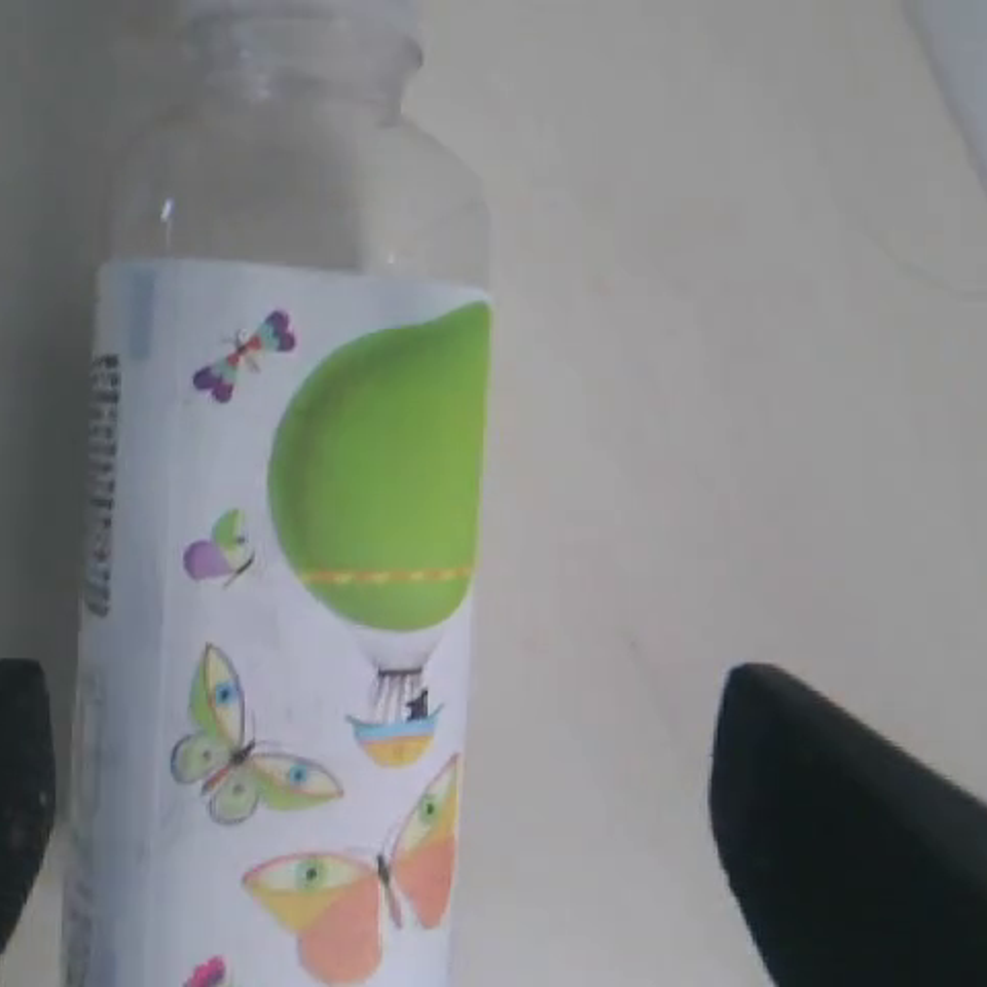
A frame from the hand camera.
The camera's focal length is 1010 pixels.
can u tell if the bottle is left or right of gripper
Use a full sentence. Relative to the end effector, the bottle falls on the left.
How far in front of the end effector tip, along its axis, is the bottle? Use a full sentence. Ignoring sideways offset, the bottle is ahead of the fingertips along the gripper's axis by 2.4 centimeters.
